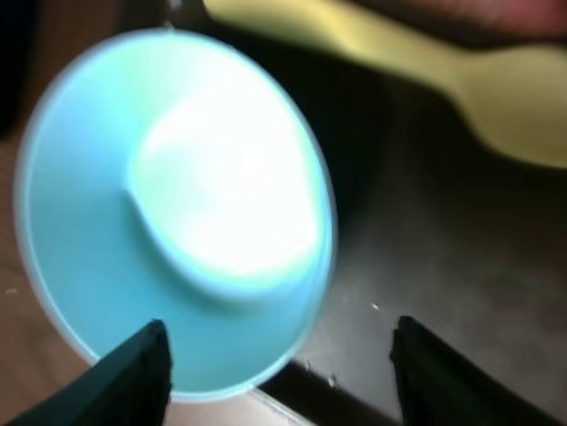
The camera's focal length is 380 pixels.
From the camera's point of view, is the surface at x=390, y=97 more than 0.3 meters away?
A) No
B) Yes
A
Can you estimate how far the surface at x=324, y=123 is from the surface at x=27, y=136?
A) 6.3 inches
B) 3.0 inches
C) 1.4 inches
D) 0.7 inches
A
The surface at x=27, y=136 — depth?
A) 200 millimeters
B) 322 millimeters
A
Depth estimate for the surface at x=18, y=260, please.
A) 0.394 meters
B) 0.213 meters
B
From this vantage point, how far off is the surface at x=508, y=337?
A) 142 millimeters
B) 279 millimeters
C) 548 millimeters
A
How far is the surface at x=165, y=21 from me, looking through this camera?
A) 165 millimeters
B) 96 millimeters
A
